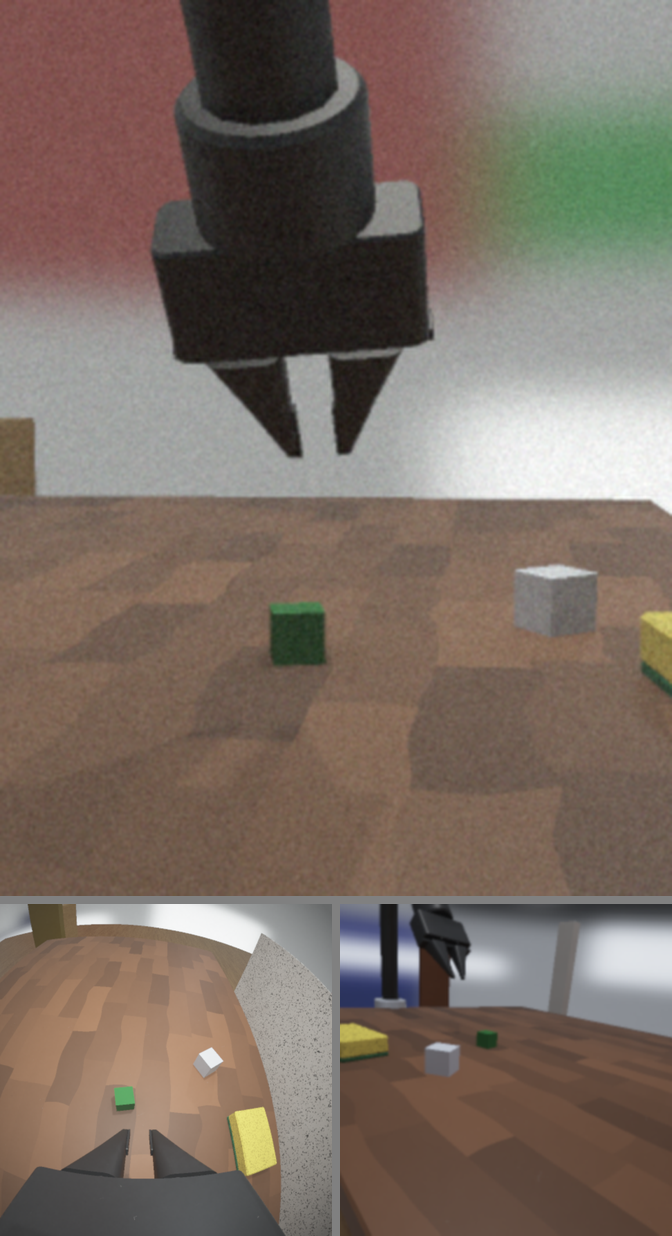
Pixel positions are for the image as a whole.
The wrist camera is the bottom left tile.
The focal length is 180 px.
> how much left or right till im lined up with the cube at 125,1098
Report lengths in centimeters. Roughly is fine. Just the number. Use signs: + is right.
-2
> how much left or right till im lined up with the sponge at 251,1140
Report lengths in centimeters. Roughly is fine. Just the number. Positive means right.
17
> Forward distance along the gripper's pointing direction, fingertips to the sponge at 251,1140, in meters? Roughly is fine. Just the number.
0.07
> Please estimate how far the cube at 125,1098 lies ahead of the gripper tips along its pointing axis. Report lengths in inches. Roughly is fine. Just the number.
4
